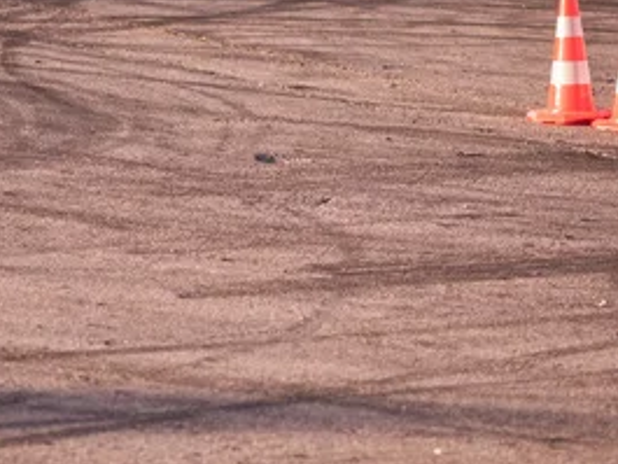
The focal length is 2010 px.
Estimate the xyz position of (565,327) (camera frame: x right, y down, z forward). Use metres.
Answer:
(0.93, 0.35, 7.31)

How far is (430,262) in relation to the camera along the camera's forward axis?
818 cm

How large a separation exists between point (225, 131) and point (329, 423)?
4.76 meters

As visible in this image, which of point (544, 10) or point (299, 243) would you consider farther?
point (544, 10)

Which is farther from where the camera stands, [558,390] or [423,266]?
[423,266]

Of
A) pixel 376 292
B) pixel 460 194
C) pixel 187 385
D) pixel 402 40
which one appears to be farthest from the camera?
pixel 402 40

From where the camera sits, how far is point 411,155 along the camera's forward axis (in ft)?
34.0

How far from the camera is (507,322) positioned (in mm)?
7318

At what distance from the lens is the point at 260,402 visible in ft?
20.7

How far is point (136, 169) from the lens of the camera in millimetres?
9734

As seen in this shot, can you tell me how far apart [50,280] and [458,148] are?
3448 millimetres

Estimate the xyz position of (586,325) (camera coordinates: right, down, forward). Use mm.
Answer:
(1010, 341, 7366)

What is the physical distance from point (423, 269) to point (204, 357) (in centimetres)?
157

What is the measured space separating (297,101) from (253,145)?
1.30 m

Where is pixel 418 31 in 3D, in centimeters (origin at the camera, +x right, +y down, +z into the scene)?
(79, -144, 1452)

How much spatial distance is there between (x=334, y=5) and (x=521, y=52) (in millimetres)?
2229

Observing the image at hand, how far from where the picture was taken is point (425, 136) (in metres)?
10.9

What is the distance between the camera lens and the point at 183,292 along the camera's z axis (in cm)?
758

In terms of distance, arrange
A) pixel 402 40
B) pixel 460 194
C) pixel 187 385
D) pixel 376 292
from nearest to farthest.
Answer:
pixel 187 385 < pixel 376 292 < pixel 460 194 < pixel 402 40

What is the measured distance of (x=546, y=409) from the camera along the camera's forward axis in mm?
6359

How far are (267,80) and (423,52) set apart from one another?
5.65 feet

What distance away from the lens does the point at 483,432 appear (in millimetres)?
6094
